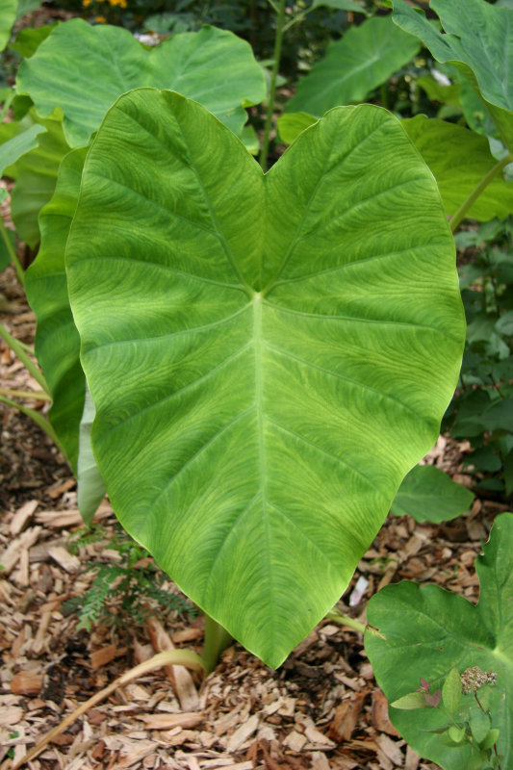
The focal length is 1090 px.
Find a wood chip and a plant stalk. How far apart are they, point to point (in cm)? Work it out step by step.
Wood chip: pixel (171, 720), depth ~ 99.9 cm
Plant stalk: pixel (478, 192), depth ~ 98.2 cm
Offset in the image plane ~ 55.5 cm
Depth offset = 99.9 - 98.2 = 1.7 cm
Distance = sqrt(offset in the image plane**2 + depth offset**2) = sqrt(55.5**2 + 1.7**2) = 55.5 cm
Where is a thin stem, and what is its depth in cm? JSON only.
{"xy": [353, 624], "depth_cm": 96.8}
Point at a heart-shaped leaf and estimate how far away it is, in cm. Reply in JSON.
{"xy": [259, 348], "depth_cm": 86.9}
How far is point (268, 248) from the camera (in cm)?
88.1
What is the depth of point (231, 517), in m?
0.819
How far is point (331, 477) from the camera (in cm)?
83.4
